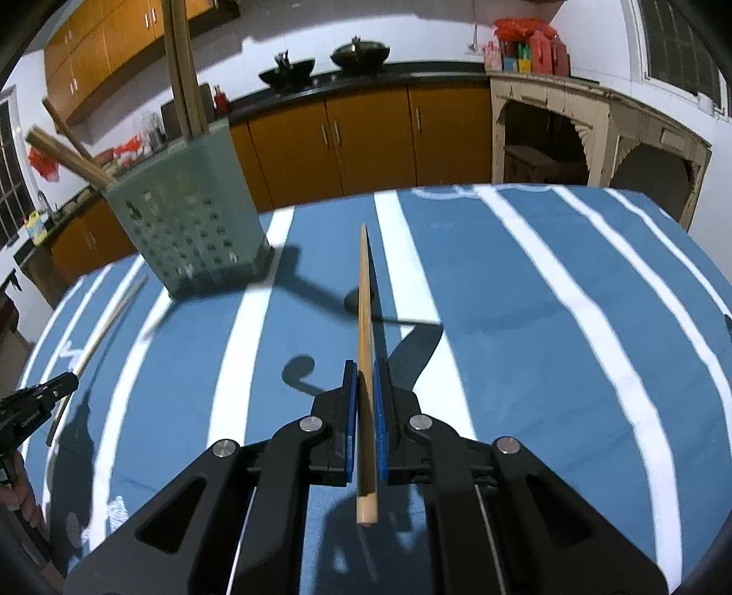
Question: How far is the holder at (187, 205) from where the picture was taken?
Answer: 7.5 inches

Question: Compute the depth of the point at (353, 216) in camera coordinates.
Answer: 12.4 inches

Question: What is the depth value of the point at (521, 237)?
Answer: 9.8 inches

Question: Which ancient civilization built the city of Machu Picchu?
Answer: The Inca

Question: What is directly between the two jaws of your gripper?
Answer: A thin wooden stick

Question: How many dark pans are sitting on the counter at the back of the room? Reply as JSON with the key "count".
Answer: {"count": 2}

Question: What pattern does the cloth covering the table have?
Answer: White stripes

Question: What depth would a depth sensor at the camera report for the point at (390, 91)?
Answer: 40.5 inches

